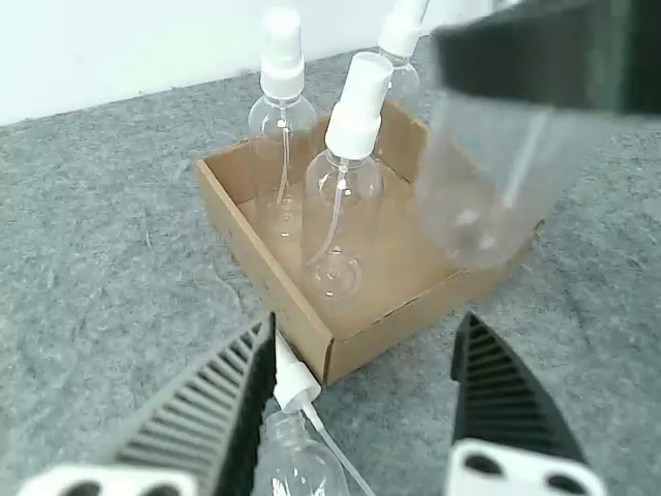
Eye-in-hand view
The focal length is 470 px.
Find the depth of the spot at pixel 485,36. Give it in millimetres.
84
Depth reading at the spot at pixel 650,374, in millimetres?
282
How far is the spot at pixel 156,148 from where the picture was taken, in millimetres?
370
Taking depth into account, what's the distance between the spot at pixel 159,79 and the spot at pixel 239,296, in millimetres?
245
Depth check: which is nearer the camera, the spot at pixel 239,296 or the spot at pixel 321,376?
spot at pixel 321,376
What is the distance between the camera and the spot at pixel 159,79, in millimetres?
418
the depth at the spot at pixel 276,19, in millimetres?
213
